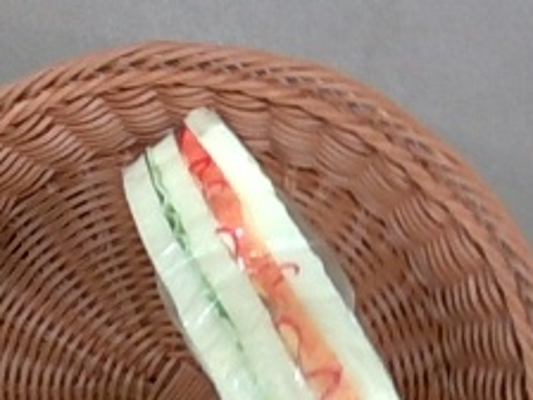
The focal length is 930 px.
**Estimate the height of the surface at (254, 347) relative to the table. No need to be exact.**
It's 0.11 metres up.

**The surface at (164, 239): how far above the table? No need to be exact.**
It's 0.06 metres up.

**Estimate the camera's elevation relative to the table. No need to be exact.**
The camera is at 0.39 metres.

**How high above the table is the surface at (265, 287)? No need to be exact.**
Its height is 0.09 metres.

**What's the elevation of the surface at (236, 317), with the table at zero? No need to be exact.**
Its height is 0.10 metres.

